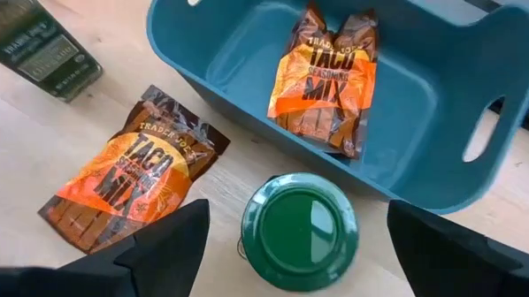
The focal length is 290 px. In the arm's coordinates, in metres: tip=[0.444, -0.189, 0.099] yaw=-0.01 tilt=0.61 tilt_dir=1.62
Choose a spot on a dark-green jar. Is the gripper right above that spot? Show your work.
Dark-green jar: pixel (298, 232)
Spot straight below the gripper: (299, 208)
Error right in the image ≈ 0.000 m
Error up in the image ≈ -0.009 m
Image right, in the arm's axes = (cos(yaw), sin(yaw)) = (cos(-0.01), sin(-0.01)) = (1.000, -0.010)
Image up, in the arm's axes = (-sin(yaw), cos(yaw)) = (0.010, 1.000)
Move = error right × image right + error up × image up = 0.000 × (1.000, -0.010) + (-0.009) × (0.010, 1.000) = (0.000, -0.009) m
Target = tip + move = (0.444, -0.189) + (0.000, -0.009) = (0.444, -0.198) m
Length of the move = √(0.000² + (-0.009)²) = 0.009 m
Lined up (within 0.02 m)? 0.009 < 0.02, so yes
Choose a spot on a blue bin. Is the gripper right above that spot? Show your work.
Blue bin: pixel (430, 133)
Spot straight below the gripper: (299, 208)
Error right in the image ≈ 0.106 m
Error up in the image ≈ 0.066 m
Image right, in the arm's axes = (cos(yaw), sin(yaw)) = (cos(-0.01), sin(-0.01)) = (1.000, -0.010)
Image up, in the arm's axes = (-sin(yaw), cos(yaw)) = (0.010, 1.000)
Move = error right × image right + error up × image up = 0.106 × (1.000, -0.010) + 0.066 × (0.010, 1.000) = (0.107, 0.065) m
Target = tip + move = (0.444, -0.189) + (0.107, 0.065) = (0.551, -0.124) m
Length of the move = √(0.107² + 0.065²) = 0.125 m
Lined up (within 0.02 m)? 0.125 ≥ 0.02, so no
